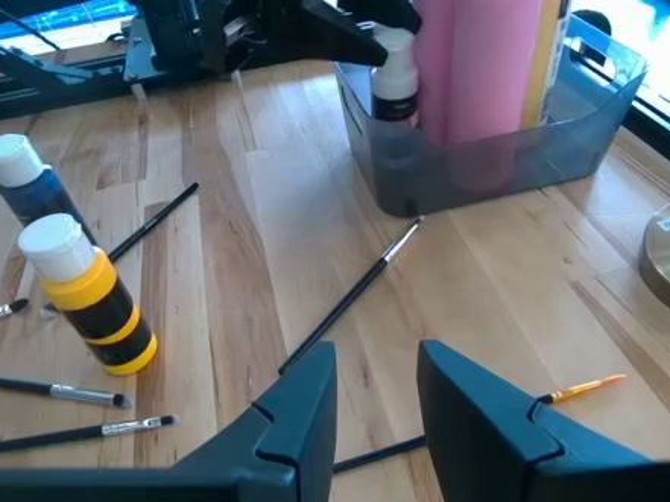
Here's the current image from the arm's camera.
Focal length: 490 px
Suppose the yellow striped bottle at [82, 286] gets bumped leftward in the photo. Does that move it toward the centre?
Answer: no
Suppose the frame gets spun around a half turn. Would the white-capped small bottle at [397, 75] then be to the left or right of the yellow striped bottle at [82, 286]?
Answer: left
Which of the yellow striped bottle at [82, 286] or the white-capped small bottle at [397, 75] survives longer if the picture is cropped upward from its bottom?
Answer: the white-capped small bottle
